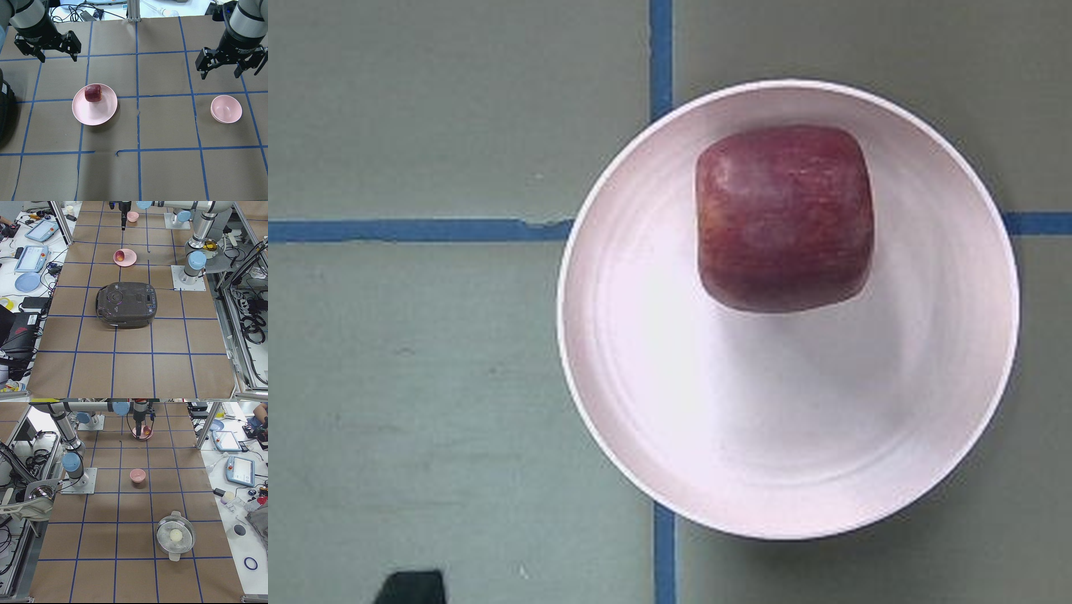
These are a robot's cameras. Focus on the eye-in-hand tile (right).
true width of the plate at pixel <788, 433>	19.6 cm
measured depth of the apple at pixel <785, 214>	39.7 cm
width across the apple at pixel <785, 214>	6.5 cm
